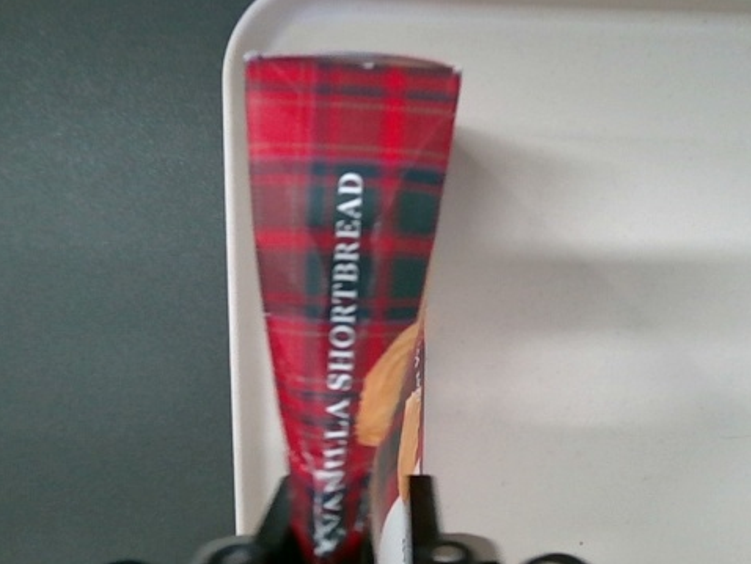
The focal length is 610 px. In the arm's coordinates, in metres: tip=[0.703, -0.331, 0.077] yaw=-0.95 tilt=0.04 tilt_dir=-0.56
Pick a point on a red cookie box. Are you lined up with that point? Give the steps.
Red cookie box: at (344, 283)
Going straight down, the gripper lands at: (352, 503)
Offset right in the picture ≈ 0.002 m
Offset up in the picture ≈ 0.064 m
Picture right, in the arm's axes = (cos(yaw), sin(yaw)) = (cos(-0.95), sin(-0.95)) = (0.582, -0.813)
Picture up, in the arm's axes = (-sin(yaw), cos(yaw)) = (0.813, 0.582)
Move = offset right × picture right + offset up × picture up = 0.002 × (0.582, -0.813) + 0.064 × (0.813, 0.582) = (0.053, 0.036) m
New position = tip + move = (0.703, -0.331) + (0.053, 0.036) = (0.756, -0.295) m
Distance to move = √(0.053² + 0.036²) = 0.064 m
Lined up (within 0.02 m)? 0.064 ≥ 0.02, so no
